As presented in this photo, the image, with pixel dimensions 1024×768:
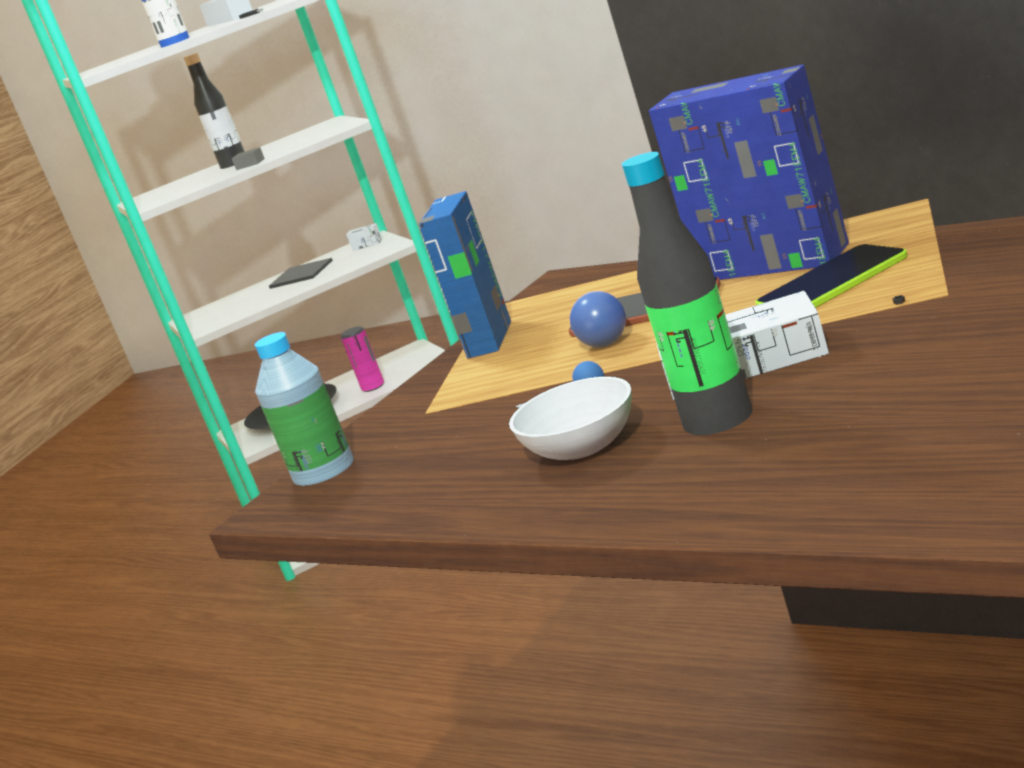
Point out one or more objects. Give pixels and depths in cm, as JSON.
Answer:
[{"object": "bowl", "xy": [571, 414], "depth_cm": 127.7}]

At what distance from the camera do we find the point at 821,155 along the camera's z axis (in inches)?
57.31

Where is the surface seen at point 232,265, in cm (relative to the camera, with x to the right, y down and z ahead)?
(-90.0, -38.2, 462.8)

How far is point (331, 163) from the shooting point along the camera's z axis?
433.7 centimetres

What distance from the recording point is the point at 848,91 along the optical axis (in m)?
1.79

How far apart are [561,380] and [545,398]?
13.1 centimetres

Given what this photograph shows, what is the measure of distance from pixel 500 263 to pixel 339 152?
1.930 ft

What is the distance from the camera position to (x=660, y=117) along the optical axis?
4.830 feet

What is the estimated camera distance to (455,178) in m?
4.22

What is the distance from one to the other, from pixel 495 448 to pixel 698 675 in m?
1.03

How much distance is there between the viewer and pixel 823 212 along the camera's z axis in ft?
4.75

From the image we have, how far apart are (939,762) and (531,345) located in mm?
818

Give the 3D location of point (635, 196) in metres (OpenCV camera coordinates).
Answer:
(0.097, -0.148, 1.131)

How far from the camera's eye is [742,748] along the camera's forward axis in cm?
201.1

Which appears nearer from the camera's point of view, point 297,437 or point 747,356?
point 747,356

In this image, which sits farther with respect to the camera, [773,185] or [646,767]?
[646,767]

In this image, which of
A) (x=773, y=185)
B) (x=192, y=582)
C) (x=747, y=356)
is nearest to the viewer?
(x=747, y=356)

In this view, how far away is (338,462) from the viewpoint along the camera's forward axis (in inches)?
53.87
